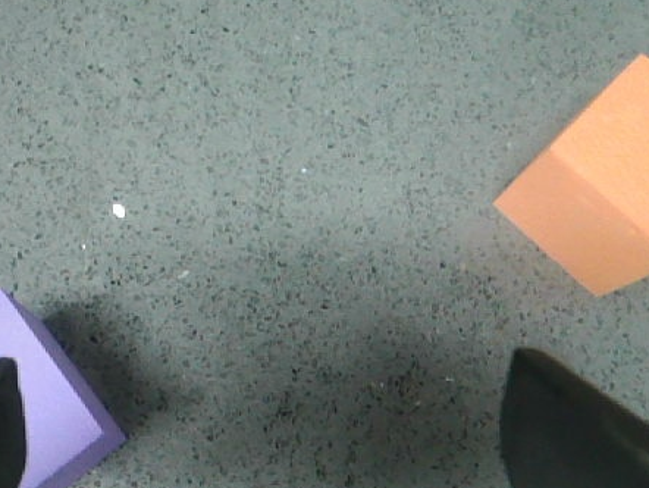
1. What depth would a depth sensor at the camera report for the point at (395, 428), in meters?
0.300
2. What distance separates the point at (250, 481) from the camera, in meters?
0.286
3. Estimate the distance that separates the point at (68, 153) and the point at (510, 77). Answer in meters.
0.211
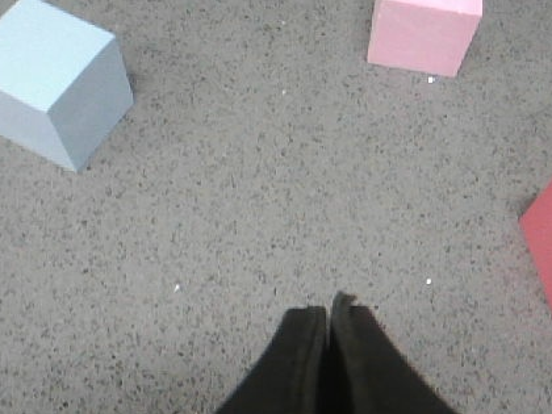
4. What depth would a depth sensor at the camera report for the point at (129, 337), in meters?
0.349
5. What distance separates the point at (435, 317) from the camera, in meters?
0.358
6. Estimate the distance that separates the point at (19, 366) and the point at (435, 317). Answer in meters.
0.221
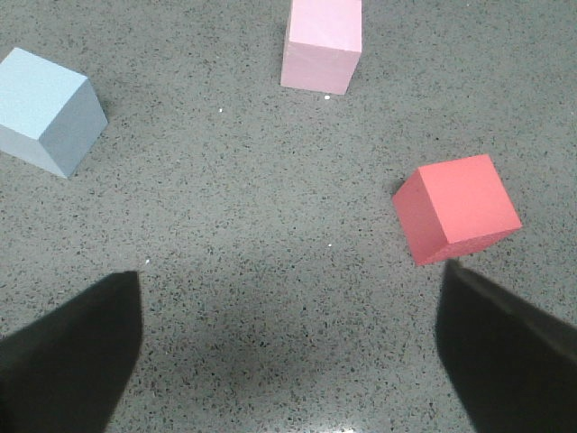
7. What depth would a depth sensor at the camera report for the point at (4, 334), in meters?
0.306
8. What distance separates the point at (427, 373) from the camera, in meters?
0.330
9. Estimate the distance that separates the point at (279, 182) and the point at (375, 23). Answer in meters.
0.215
